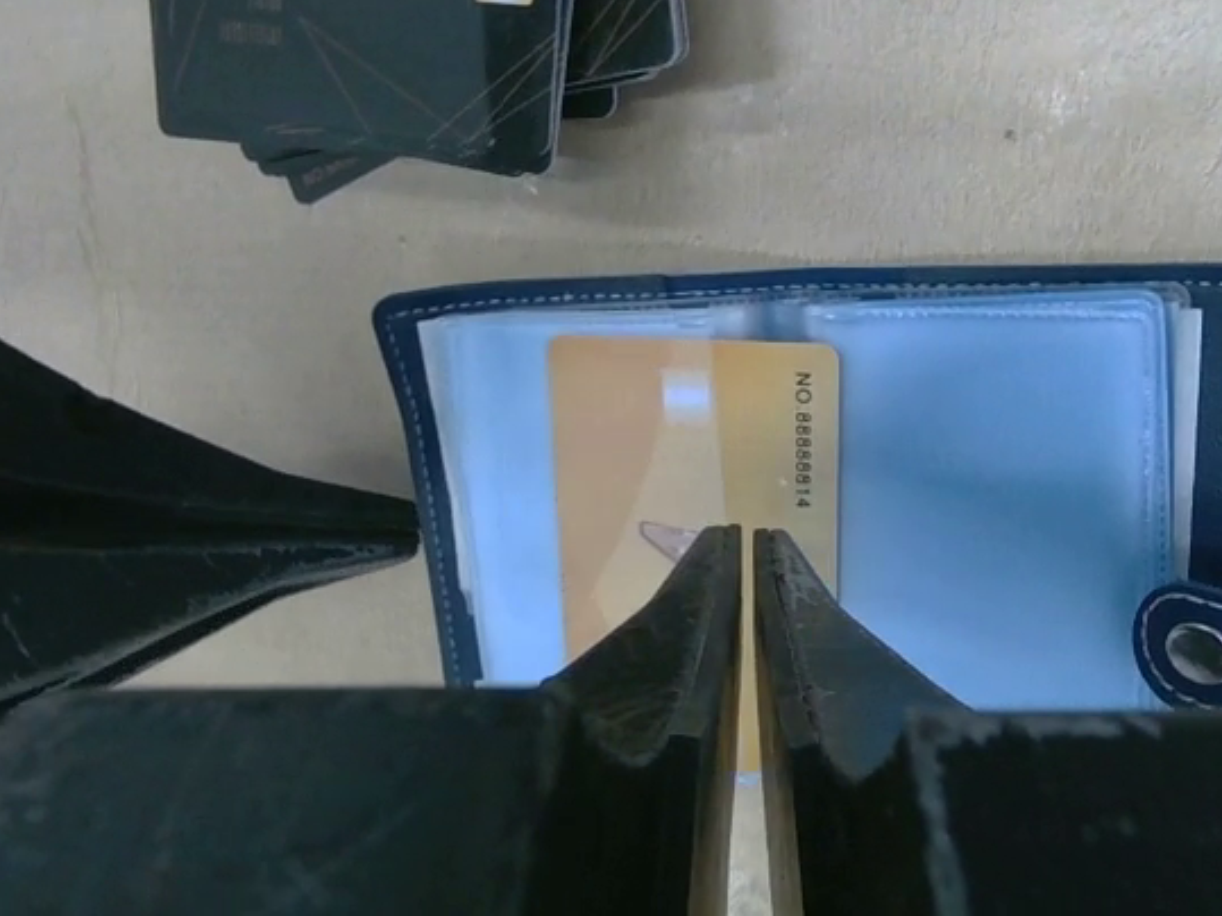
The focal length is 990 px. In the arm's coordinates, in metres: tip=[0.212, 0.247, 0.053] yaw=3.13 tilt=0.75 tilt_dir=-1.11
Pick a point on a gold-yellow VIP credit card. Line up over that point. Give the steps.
Gold-yellow VIP credit card: at (694, 422)
Where the gripper would land: (821, 500)
Gap right in the picture ≈ -0.023 m
Gap up in the picture ≈ 0.014 m
Picture right, in the arm's axes = (cos(yaw), sin(yaw)) = (cos(3.13), sin(3.13)) = (-1.000, 0.012)
Picture up, in the arm's axes = (-sin(yaw), cos(yaw)) = (-0.012, -1.000)
Move = gap right × picture right + gap up × picture up = -0.023 × (-1.000, 0.012) + 0.014 × (-0.012, -1.000) = (0.023, -0.014) m
Target = tip + move = (0.212, 0.247) + (0.023, -0.014) = (0.235, 0.233) m
Length of the move = √(0.023² + (-0.014)²) = 0.027 m
Lined up before moving (within 0.02 m)? 0.027 ≥ 0.02, so no
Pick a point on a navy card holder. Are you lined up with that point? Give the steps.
Navy card holder: at (1068, 570)
Where the gripper would land: (821, 500)
Gap right in the picture ≈ 0.043 m
Gap up in the picture ≈ -0.010 m
Picture right, in the arm's axes = (cos(yaw), sin(yaw)) = (cos(3.13), sin(3.13)) = (-1.000, 0.012)
Picture up, in the arm's axes = (-sin(yaw), cos(yaw)) = (-0.012, -1.000)
Move = gap right × picture right + gap up × picture up = 0.043 × (-1.000, 0.012) + (-0.010) × (-0.012, -1.000) = (-0.043, 0.011) m
Target = tip + move = (0.212, 0.247) + (-0.043, 0.011) = (0.169, 0.258) m
Length of the move = √((-0.043)² + 0.011²) = 0.044 m
Lined up (within 0.02 m)? 0.044 ≥ 0.02, so no
